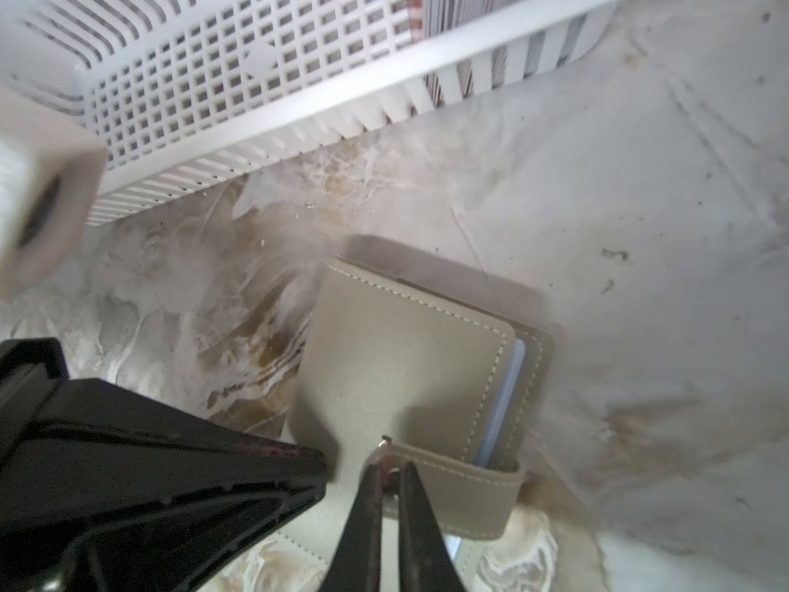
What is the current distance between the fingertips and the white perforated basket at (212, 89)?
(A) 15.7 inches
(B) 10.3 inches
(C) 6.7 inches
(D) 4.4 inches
(C) 6.7 inches
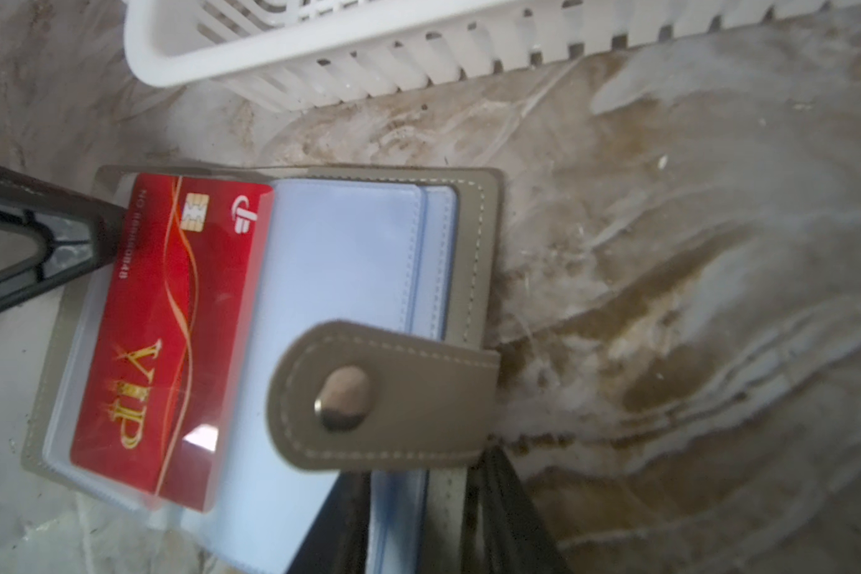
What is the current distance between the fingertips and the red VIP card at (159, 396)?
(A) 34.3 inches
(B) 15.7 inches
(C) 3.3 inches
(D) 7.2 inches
(C) 3.3 inches
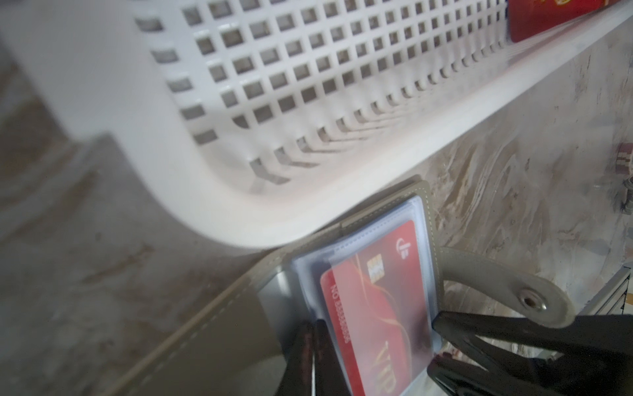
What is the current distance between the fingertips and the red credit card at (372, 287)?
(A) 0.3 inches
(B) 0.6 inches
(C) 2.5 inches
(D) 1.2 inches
(D) 1.2 inches
